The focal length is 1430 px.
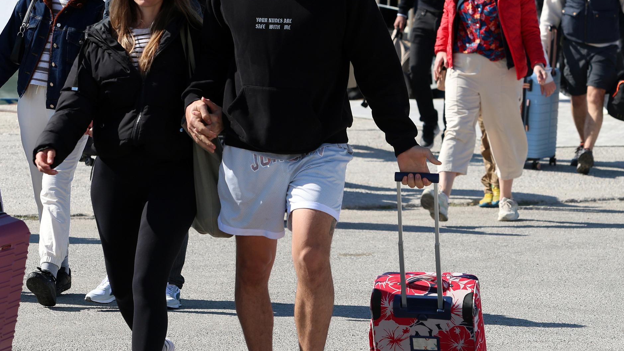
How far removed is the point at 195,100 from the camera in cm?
496

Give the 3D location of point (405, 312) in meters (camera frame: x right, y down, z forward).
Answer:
(0.33, 0.49, 5.16)

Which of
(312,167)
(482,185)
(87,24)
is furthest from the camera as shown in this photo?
(482,185)

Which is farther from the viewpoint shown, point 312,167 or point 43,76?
point 43,76

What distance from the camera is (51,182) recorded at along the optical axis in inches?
266

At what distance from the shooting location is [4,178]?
999 centimetres

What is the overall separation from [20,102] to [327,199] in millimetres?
2630

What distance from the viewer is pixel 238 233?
4966mm

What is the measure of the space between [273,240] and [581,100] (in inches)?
248

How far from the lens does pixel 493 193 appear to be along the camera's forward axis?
9630 mm

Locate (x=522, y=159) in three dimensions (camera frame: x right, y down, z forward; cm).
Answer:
(131, -10, 893)

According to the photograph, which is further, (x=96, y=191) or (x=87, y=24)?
(x=87, y=24)

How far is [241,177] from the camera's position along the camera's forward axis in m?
4.91

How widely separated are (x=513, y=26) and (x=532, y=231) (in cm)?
127

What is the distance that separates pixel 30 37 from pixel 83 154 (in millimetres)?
835

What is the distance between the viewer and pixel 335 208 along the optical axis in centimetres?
491

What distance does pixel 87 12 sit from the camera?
664 centimetres

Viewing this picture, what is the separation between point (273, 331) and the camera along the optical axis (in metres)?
5.92

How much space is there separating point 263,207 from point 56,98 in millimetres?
2094

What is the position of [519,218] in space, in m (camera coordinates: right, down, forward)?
(1.32, 0.27, 9.19)

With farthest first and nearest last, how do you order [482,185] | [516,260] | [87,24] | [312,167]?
[482,185] > [516,260] > [87,24] > [312,167]

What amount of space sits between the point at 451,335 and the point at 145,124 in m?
1.31

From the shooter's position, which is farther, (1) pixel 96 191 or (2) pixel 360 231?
(2) pixel 360 231
